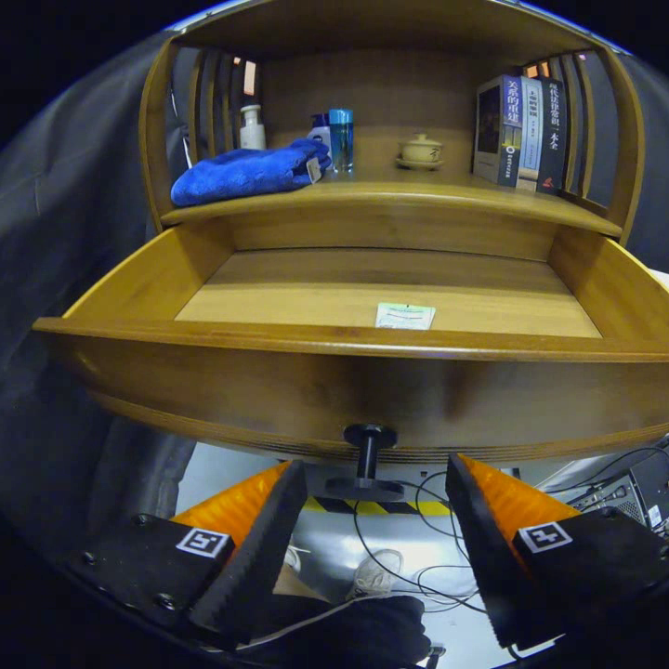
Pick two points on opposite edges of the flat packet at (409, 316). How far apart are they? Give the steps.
True size: about 5.5 cm
Edges: (376, 315), (433, 318)
Apparent size = sqrt((433 - 376)^2 + (318 - 315)^2) = 57 px
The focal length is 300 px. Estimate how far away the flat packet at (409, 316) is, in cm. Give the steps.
Depth = focal length * true size / apparent size = 300 * 5.5 / 57 = 28.9 cm
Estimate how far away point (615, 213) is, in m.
0.232
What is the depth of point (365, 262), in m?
0.369
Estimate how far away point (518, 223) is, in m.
0.349
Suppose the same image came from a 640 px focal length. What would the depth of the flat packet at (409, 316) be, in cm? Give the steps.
Depth = focal length * true size / apparent size = 640 * 5.5 / 57 = 61.8 cm
